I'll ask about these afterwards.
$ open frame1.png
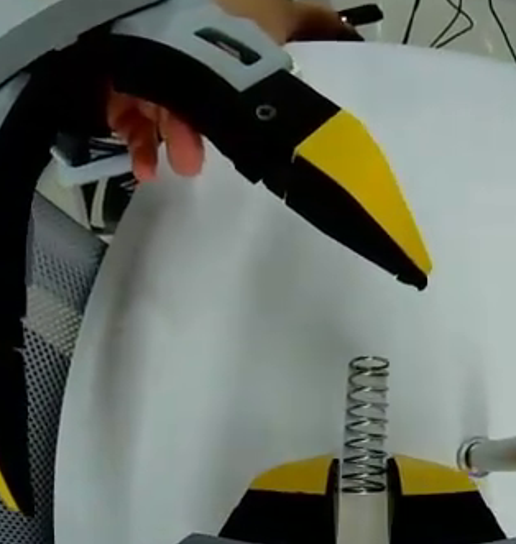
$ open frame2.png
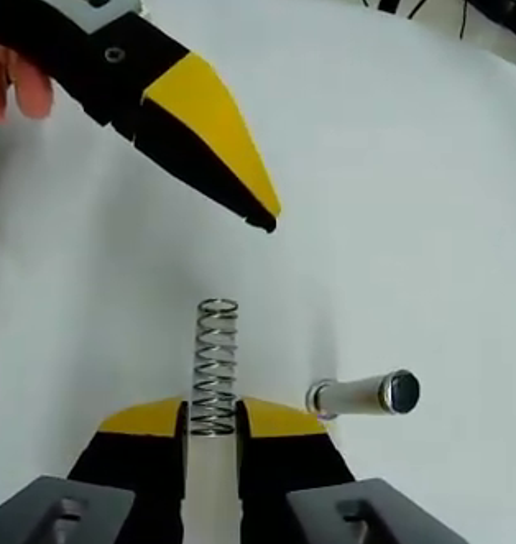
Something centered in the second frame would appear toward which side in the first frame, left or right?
Right.
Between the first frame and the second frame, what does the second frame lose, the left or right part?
Left.
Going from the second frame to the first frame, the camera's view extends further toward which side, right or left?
Left.
